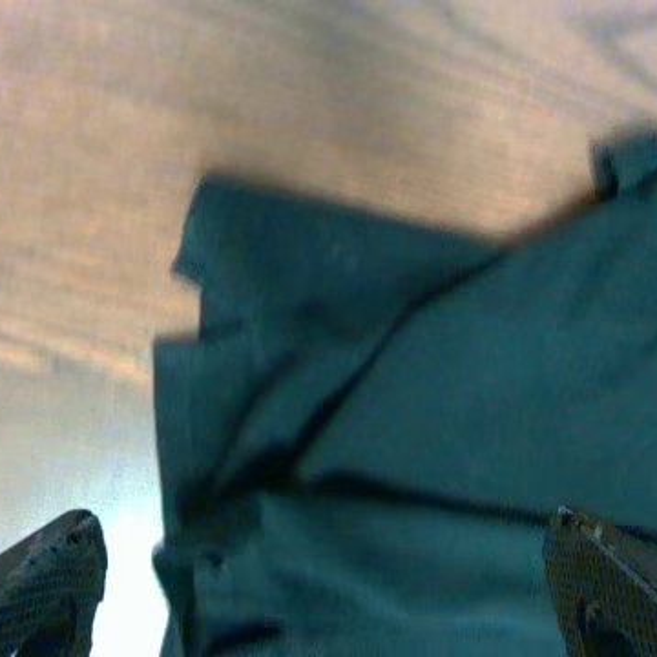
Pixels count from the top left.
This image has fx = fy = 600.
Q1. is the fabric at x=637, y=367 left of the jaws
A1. No.

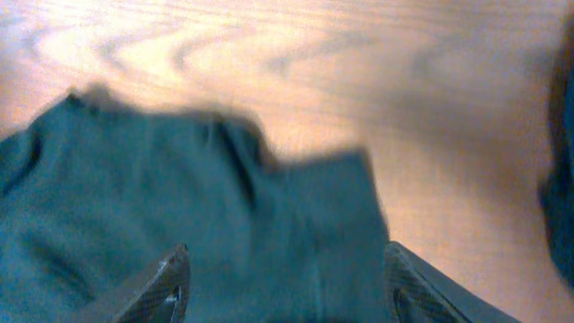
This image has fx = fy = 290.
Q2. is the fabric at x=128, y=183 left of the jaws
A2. Yes.

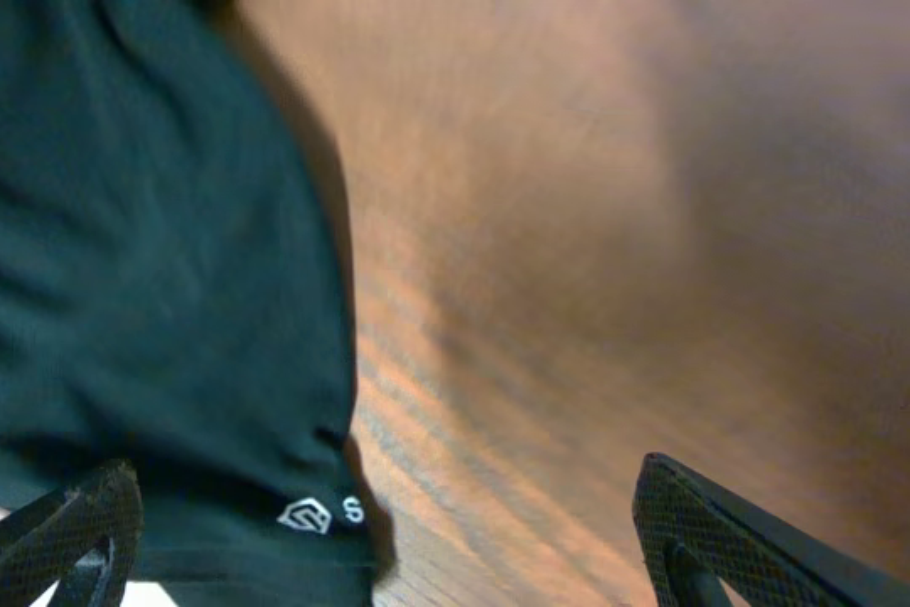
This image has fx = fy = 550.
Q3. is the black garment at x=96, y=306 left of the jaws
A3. Yes.

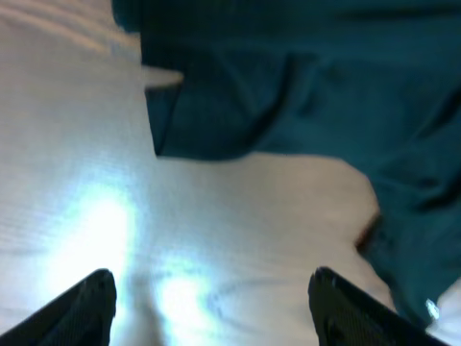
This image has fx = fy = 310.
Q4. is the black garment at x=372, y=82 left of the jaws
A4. No.

